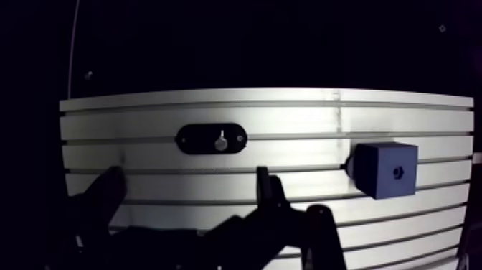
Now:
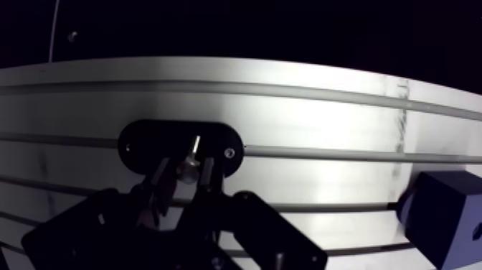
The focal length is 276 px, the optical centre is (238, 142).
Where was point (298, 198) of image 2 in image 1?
[280, 163]
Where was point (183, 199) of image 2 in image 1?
[214, 168]
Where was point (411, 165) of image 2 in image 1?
[349, 140]
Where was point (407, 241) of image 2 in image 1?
[358, 191]
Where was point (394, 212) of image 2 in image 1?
[343, 170]
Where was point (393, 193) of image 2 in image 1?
[340, 158]
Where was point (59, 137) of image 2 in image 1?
[134, 139]
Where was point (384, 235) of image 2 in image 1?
[341, 187]
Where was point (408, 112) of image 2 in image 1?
[341, 108]
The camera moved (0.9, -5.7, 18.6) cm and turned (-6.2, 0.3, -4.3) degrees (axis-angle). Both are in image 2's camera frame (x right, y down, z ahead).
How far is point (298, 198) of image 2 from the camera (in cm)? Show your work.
In image 1: (280, 163)
Lens distortion: small
Corrected for the turn = (280, 163) rotated by (6.2, -0.3, 4.3) degrees = (278, 136)
Disparity in y = 136 − 198 = -62 px
Pixels from centre = 136 − 142 = -6 px
Depth = (focal length × move down − pixels from centre × move ahead) / disparity = (276 × (-5.7) − (-6) × 18.6) / (-62) = (-1573.2 − (-111.6)) / (-62) = -1461.6 / (-62) = 23.6 cm
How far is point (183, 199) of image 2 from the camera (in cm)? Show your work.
In image 1: (214, 168)
Lens distortion: small
Corrected for the turn = (214, 168) rotated by (6.2, -0.3, 4.3) degrees = (212, 136)
Disparity in y = 136 − 199 = -63 px
Pixels from centre = 136 − 142 = -6 px
Depth = (focal length × move down − pixels from centre × move ahead) / disparity = (276 × (-5.7) − (-6) × 18.6) / (-63) = (-1573.2 − (-111.6)) / (-63) = -1461.6 / (-63) = 23.2 cm
